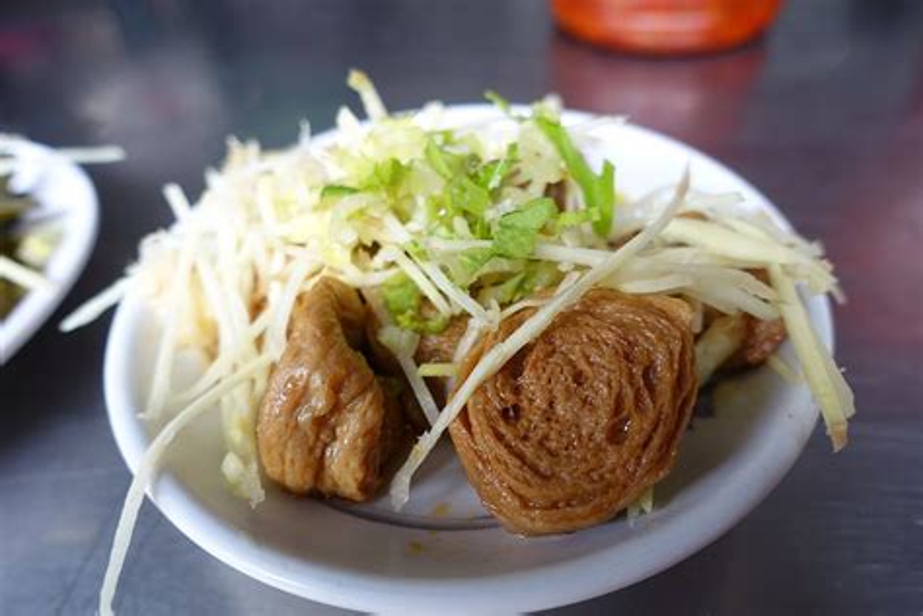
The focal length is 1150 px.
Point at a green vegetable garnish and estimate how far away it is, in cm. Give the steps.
Location: (585, 176)
Opposite edges: (546, 115), (610, 231)
Size in the image = √((610 - 546)² + (231 - 115)²) = 132 px
Physical size ≈ 2.8 cm
Depth = focal length · physical size / size in the image = 1150 · 2.8 / 132 = 24.4 cm
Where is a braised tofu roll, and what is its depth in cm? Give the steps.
Location: (579, 412)
Opposite edges: (485, 505), (686, 305)
Size in the image = √((686 - 485)² + (505 - 305)²) = 284 px
Physical size ≈ 5.0 cm
Depth = focal length · physical size / size in the image = 1150 · 5.0 / 284 = 20.2 cm
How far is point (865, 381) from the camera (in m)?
0.283
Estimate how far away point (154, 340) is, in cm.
24.7
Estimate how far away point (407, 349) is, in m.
0.229
